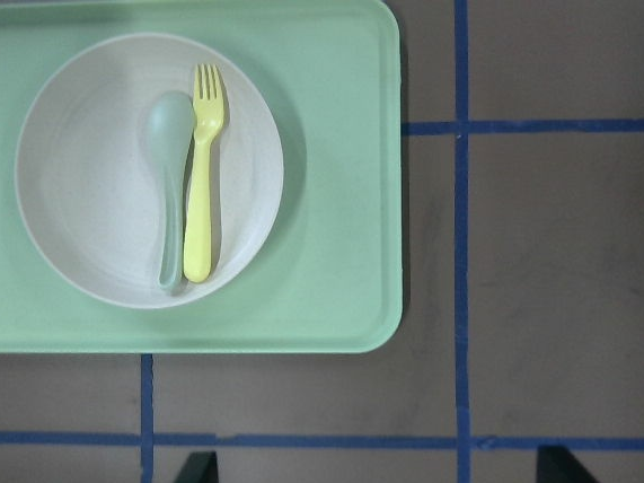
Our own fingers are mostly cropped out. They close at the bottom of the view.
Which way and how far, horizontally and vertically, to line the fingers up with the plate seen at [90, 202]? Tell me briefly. Approximately 20.5 cm left and 8.6 cm up.
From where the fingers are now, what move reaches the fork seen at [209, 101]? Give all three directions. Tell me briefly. Should be 10.9 cm left, 16.2 cm up and 25.3 cm forward.
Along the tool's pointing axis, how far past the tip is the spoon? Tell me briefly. 25.9 cm.
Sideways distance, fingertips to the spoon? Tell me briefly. Best guess: 14.1 cm left.
